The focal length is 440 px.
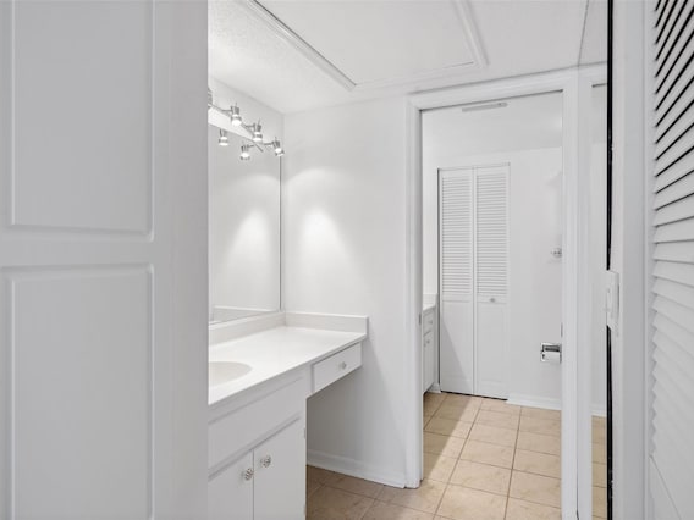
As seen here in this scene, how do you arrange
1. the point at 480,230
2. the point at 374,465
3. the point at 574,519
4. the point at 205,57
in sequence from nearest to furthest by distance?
1. the point at 205,57
2. the point at 574,519
3. the point at 374,465
4. the point at 480,230

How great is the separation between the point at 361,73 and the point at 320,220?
89cm

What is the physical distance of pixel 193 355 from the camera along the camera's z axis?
1.03 meters

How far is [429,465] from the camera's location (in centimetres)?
270

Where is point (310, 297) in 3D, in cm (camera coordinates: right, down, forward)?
(-23, 23, 275)

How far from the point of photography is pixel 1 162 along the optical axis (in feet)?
2.08

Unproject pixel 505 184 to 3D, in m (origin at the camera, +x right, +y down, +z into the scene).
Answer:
(1.39, -0.66, 3.84)

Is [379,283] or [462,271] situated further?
[462,271]

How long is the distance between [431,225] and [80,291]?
357cm

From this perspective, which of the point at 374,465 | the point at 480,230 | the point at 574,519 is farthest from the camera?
the point at 480,230

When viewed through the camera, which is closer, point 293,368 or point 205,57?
point 205,57

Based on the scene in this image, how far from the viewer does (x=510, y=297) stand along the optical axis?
3834 mm

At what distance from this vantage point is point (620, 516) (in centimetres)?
88

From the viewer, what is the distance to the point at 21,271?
664mm

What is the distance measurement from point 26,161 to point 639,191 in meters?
1.03

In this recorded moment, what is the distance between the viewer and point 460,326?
4.02 metres

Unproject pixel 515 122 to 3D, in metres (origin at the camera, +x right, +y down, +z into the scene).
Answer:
(1.22, -1.00, 3.18)

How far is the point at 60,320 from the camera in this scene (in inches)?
28.6

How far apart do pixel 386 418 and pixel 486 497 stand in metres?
0.66

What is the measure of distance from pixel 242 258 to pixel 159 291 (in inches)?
63.3

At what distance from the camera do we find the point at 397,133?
2484mm

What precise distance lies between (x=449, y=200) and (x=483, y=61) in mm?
2044

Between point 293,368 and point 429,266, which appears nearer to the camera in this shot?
point 293,368
